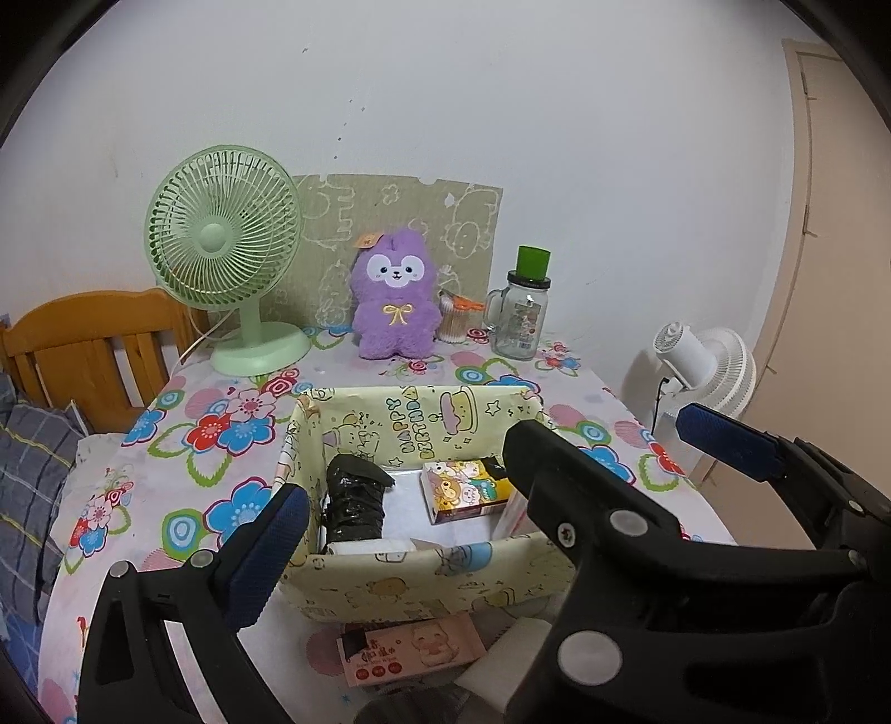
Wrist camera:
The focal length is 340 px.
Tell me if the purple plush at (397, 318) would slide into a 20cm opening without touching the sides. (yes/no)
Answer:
Yes
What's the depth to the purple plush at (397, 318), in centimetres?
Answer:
About 49.9cm
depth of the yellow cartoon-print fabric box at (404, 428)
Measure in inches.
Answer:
About 11.1in
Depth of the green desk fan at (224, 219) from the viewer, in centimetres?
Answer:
About 28.9cm
